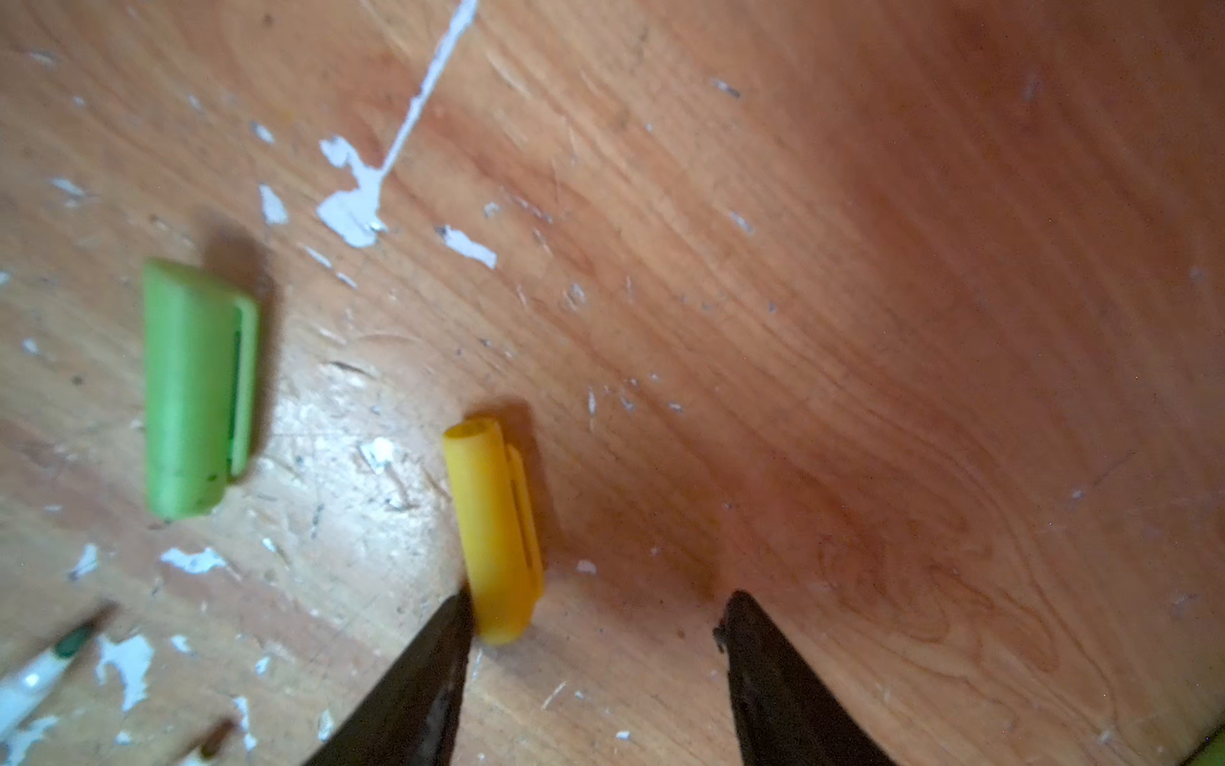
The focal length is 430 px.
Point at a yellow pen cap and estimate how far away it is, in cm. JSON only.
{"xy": [493, 530], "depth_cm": 8.4}
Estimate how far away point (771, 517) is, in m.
0.099
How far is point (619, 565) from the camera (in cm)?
9.8
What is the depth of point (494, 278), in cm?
8.2
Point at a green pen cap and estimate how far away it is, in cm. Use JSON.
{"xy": [192, 391], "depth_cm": 7.3}
